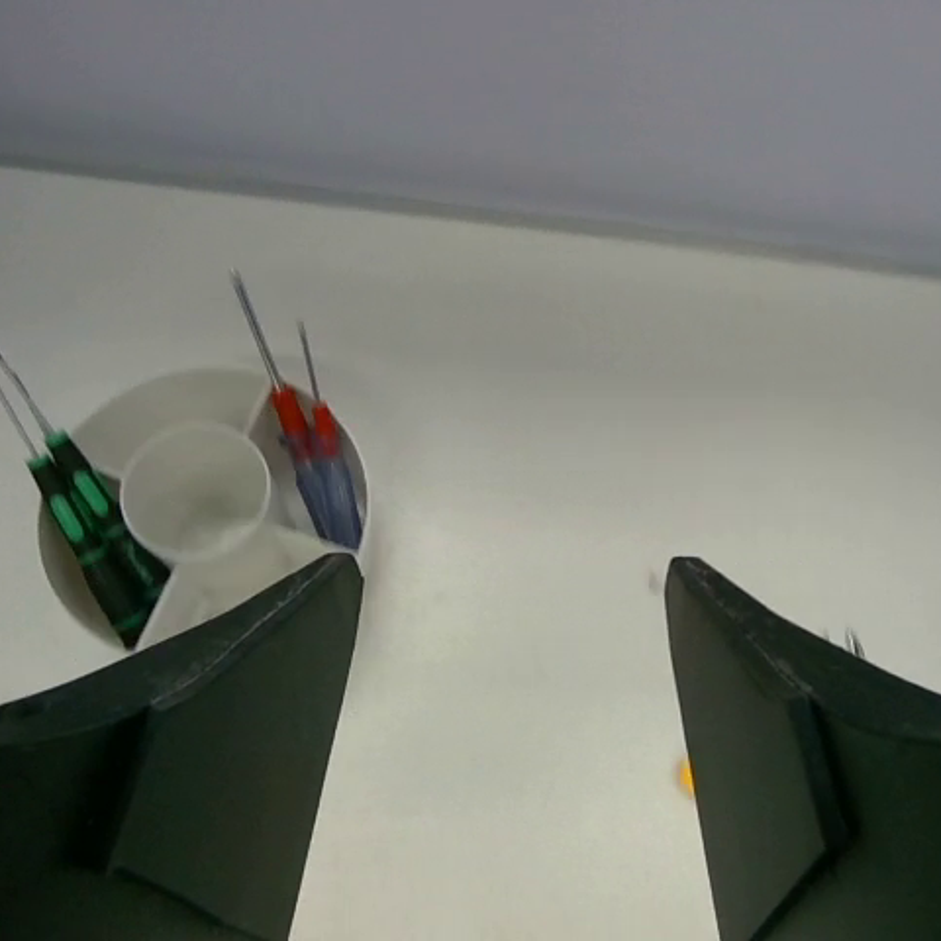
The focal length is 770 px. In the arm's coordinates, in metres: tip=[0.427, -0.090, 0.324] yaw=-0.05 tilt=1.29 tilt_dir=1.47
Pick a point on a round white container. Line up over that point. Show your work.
Round white container: pixel (197, 496)
Where the gripper would land: (424, 725)
Gap right in the image ≈ -0.115 m
Gap up in the image ≈ 0.087 m
Image right, in the arm's axes = (cos(yaw), sin(yaw)) = (cos(-0.05), sin(-0.05)) = (0.999, -0.050)
Image up, in the arm's axes = (-sin(yaw), cos(yaw)) = (0.050, 0.999)
Move = gap right · image right + gap up · image up = -0.115 · (0.999, -0.050) + 0.087 · (0.050, 0.999) = (-0.111, 0.093) m
Goal = tip + move = (0.427, -0.090) + (-0.111, 0.093) = (0.316, 0.003) m
Length of the move = √((-0.111)² + 0.093²) = 0.145 m
Lined up before moving (within 0.02 m)? 0.145 ≥ 0.02, so no
